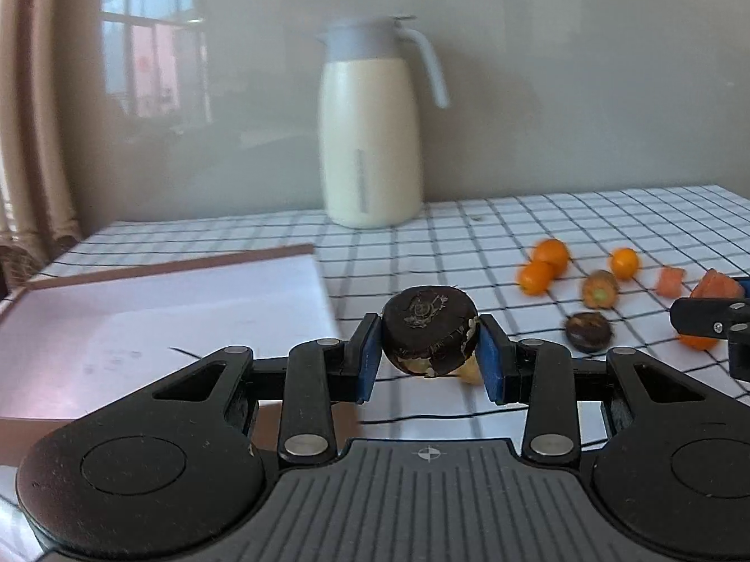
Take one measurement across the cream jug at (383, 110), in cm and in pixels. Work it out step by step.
Actual size ≈ 26.9 cm
Edge pixels: (383, 18), (383, 227)
Apparent size = 227 - 18 = 209 px
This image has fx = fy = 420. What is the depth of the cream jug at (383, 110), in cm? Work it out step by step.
Distance = focal length · actual size / apparent size = 420 · 26.9 / 209 = 54.1 cm
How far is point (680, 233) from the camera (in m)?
0.483
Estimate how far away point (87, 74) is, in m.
0.542
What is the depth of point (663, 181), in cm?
68.6
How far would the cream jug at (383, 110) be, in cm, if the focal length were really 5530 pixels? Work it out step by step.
Distance = focal length · actual size / apparent size = 5530 · 26.9 / 209 = 711.8 cm
